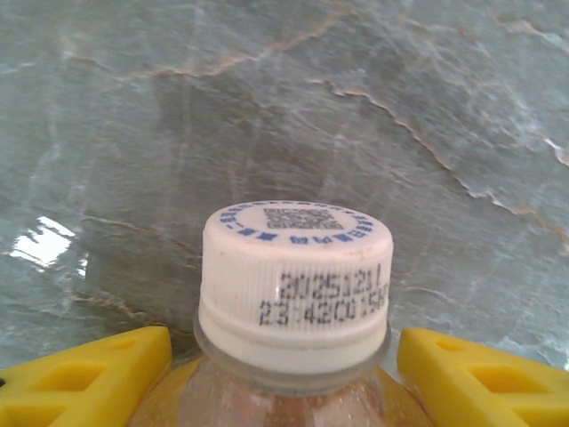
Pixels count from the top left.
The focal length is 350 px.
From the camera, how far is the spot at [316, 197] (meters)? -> About 0.09 m
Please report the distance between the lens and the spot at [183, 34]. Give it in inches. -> About 3 in
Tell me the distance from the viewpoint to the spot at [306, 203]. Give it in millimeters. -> About 90 mm
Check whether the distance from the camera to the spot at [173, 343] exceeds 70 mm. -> Yes
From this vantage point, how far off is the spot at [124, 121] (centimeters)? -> About 8 cm
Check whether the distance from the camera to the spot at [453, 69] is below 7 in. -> Yes
